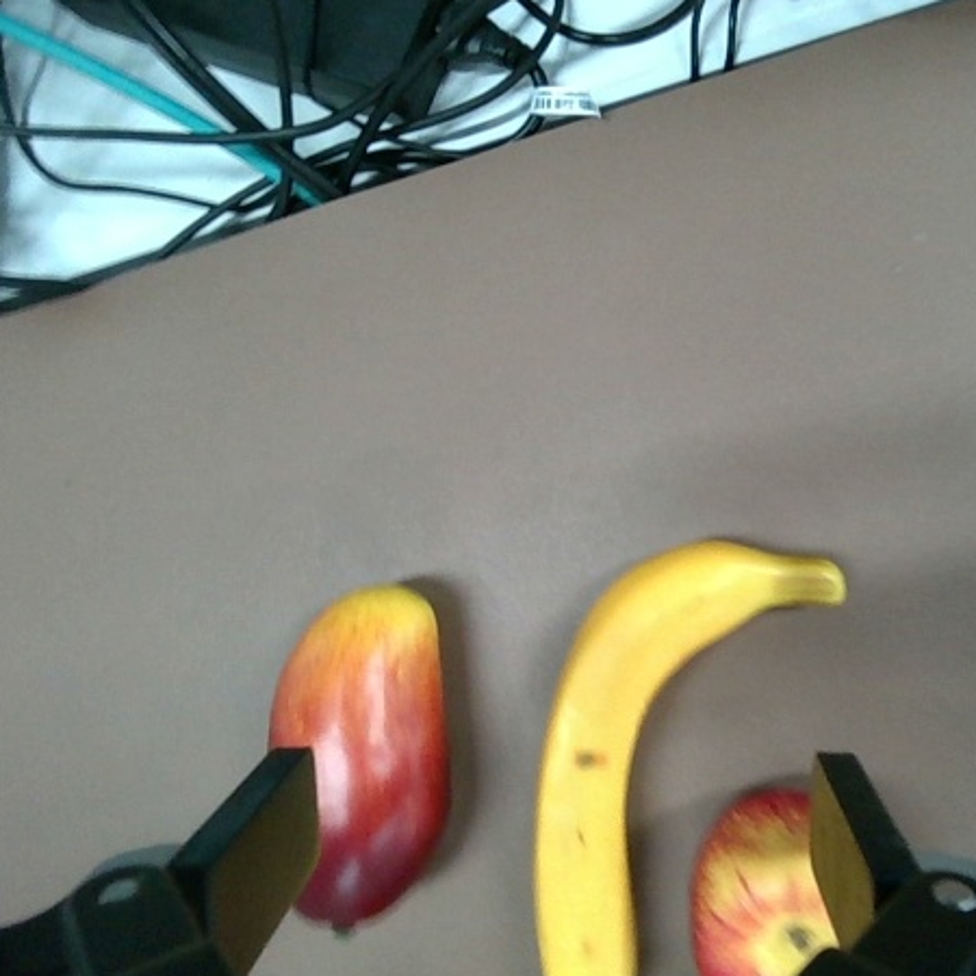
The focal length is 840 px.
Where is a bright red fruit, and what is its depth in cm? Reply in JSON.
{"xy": [356, 697], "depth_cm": 29.0}
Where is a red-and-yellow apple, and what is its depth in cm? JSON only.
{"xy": [762, 922], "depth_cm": 25.6}
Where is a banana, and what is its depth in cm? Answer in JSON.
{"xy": [692, 593], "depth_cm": 30.1}
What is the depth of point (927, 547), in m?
0.322
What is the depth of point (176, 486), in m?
0.359
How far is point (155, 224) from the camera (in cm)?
37.8
